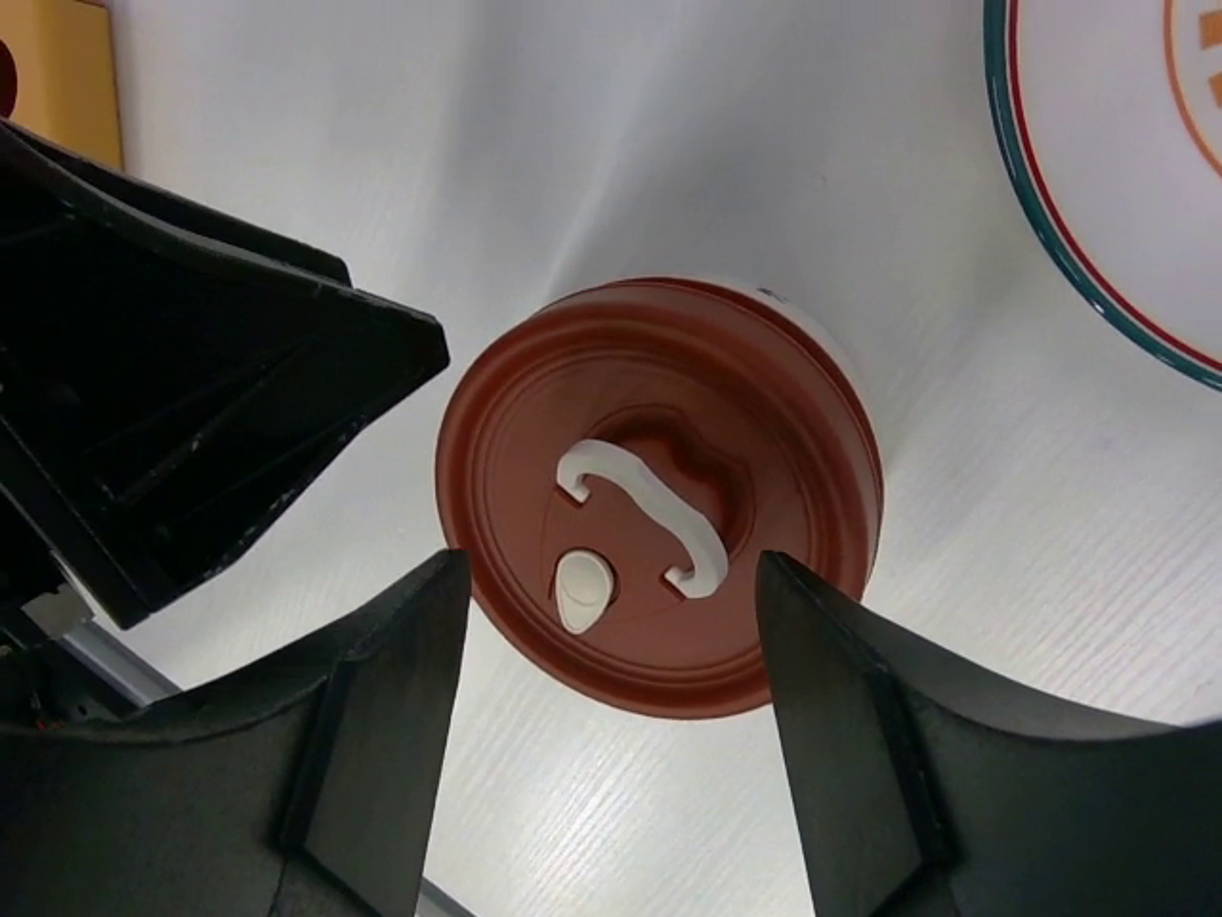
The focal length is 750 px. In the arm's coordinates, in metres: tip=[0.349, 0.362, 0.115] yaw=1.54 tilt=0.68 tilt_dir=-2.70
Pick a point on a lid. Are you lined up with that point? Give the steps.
Lid: at (655, 434)
Where the gripper would land, going straight down: (659, 510)
Offset right in the picture ≈ -0.001 m
Offset up in the picture ≈ 0.019 m
Picture right, in the arm's axes = (cos(yaw), sin(yaw)) = (cos(1.54), sin(1.54)) = (0.031, 1.000)
Picture up, in the arm's axes = (-sin(yaw), cos(yaw)) = (-1.000, 0.031)
Move = offset right × picture right + offset up × picture up = -0.001 × (0.031, 1.000) + 0.019 × (-1.000, 0.031) = (-0.019, 0.000) m
Target = tip + move = (0.349, 0.362) + (-0.019, 0.000) = (0.330, 0.362) m
Distance to move = √((-0.019)² + 0.000²) = 0.019 m
Lined up (within 0.02 m)? 0.019 < 0.02, so yes
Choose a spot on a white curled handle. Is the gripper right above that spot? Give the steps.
White curled handle: at (600, 459)
Where the gripper would land, going straight down: (659, 510)
Offset right in the picture ≈ -0.009 m
Offset up in the picture ≈ 0.017 m
Picture right, in the arm's axes = (cos(yaw), sin(yaw)) = (cos(1.54), sin(1.54)) = (0.031, 1.000)
Picture up, in the arm's axes = (-sin(yaw), cos(yaw)) = (-1.000, 0.031)
Move = offset right × picture right + offset up × picture up = -0.009 × (0.031, 1.000) + 0.017 × (-1.000, 0.031) = (-0.017, -0.008) m
Target = tip + move = (0.349, 0.362) + (-0.017, -0.008) = (0.332, 0.354) m
Distance to move = √((-0.017)² + (-0.008)²) = 0.019 m
Lined up (within 0.02 m)? 0.019 < 0.02, so yes
